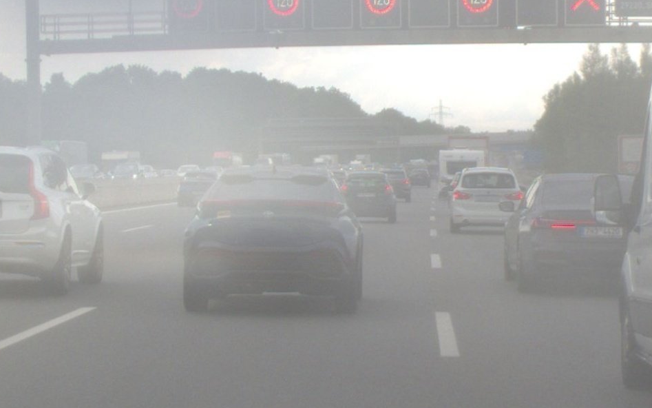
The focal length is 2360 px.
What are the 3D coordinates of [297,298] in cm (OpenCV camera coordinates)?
(-28, 91, 2282)

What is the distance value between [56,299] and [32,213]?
962mm

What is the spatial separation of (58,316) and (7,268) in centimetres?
99

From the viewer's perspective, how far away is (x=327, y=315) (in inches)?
902

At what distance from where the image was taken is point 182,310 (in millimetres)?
22845

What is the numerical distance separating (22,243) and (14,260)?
21 cm

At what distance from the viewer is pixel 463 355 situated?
19659mm

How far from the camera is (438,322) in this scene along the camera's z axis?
78.2ft

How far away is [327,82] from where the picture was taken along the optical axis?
74.9 ft

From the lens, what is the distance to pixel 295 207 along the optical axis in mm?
22861

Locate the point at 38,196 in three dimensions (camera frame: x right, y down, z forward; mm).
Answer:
(-3113, -82, 25581)

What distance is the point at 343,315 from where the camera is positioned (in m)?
22.9

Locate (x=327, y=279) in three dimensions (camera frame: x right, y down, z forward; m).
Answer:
(0.01, 0.73, 22.90)

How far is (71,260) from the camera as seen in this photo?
86.8ft

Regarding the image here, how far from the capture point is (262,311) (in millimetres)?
22839
